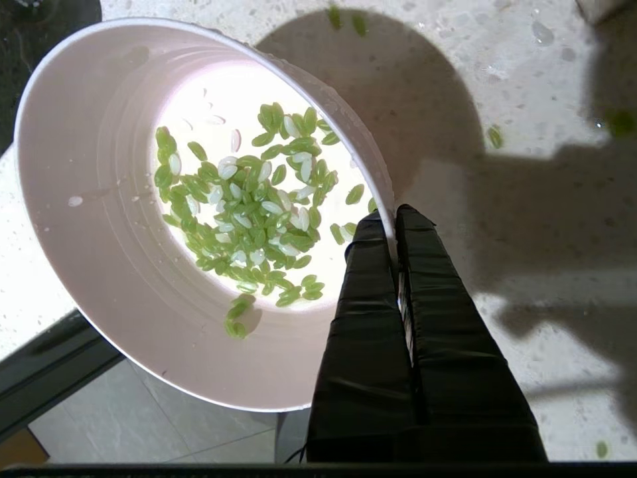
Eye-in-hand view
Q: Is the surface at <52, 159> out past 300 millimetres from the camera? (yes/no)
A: no
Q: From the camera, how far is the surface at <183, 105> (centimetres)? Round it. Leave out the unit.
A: 16
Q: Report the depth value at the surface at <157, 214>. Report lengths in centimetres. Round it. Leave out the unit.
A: 18
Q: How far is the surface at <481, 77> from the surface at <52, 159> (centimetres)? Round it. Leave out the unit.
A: 15
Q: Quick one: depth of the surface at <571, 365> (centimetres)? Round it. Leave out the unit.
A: 15
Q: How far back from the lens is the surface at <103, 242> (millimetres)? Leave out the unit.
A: 173
